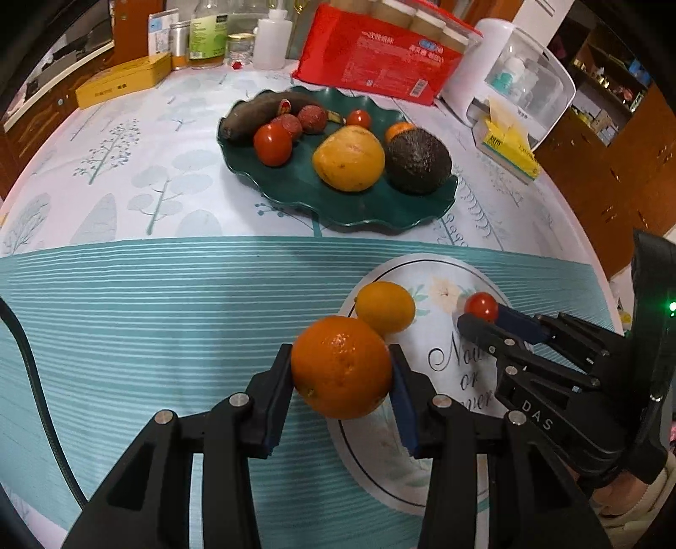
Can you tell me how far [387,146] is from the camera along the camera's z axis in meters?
0.208

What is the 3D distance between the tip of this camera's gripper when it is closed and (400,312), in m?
0.044

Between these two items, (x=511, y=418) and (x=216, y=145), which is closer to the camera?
(x=511, y=418)

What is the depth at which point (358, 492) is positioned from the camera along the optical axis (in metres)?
0.114

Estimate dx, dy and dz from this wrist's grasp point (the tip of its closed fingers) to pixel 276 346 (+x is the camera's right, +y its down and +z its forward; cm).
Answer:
(-3.4, 0.0, 1.3)

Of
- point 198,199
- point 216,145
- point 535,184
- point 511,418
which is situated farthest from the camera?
point 535,184

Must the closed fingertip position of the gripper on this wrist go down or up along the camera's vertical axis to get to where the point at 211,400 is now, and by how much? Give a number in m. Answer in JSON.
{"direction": "down", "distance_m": 0.027}

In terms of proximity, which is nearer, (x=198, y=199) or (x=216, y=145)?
(x=198, y=199)

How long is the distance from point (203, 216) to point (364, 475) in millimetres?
203

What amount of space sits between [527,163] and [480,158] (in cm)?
10.9

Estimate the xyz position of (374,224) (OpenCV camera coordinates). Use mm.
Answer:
(31, -51, 207)

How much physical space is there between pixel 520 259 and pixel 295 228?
257 mm

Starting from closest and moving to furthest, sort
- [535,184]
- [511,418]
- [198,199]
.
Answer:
[511,418] → [198,199] → [535,184]

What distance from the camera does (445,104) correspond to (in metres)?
0.470

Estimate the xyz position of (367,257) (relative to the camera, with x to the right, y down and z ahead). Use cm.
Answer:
(2.3, -2.1, 18.9)

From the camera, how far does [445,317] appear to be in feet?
0.601

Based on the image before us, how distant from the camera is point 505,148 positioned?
0.344m

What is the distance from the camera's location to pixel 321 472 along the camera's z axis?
0.382 feet

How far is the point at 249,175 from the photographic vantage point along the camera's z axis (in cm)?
15.7

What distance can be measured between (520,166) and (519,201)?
10.4 cm

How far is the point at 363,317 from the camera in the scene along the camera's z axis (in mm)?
148

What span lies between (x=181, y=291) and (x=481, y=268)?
248mm

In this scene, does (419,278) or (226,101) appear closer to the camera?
(419,278)

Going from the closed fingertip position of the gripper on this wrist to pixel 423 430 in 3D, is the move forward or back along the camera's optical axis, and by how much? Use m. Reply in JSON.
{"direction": "back", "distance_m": 0.066}

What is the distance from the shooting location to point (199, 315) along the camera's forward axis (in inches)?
5.45

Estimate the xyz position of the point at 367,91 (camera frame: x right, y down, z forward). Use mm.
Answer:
(54, -341, 359)
